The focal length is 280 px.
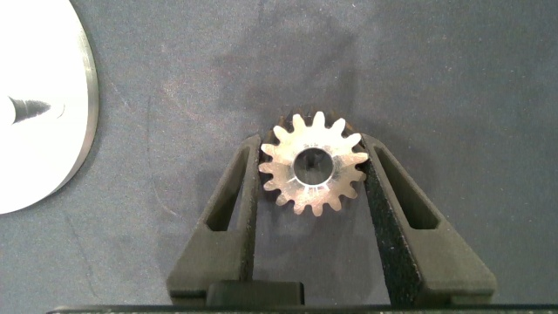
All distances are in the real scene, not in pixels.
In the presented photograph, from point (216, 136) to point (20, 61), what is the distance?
0.275ft

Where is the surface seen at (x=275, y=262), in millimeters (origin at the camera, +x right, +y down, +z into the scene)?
(-4, 55, 148)

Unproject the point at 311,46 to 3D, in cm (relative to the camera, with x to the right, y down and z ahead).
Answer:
(1.2, -4.6, 11.6)

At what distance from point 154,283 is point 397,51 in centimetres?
16.9

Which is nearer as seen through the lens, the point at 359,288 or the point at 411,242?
the point at 411,242

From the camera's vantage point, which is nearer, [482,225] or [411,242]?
[411,242]

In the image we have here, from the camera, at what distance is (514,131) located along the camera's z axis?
124 millimetres

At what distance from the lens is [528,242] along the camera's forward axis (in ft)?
0.457

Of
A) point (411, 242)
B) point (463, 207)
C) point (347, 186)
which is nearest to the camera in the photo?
point (411, 242)

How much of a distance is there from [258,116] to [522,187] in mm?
127

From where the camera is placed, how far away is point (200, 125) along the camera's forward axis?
128mm

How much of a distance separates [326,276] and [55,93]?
0.499 feet

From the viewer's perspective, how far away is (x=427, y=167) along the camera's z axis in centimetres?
13.0

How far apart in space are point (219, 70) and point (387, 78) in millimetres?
71

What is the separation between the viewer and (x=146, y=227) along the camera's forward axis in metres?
0.145

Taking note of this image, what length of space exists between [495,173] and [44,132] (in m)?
0.205

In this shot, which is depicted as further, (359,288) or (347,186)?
(359,288)

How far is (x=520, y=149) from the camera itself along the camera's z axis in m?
0.126

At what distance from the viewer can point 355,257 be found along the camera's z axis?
0.146m

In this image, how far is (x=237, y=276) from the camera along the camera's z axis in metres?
0.065

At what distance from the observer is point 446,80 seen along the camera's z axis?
118 mm

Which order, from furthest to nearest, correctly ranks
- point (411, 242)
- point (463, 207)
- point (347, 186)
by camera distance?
point (463, 207)
point (347, 186)
point (411, 242)

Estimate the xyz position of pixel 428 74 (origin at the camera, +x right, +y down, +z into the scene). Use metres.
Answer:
(0.061, -0.035, 0.118)
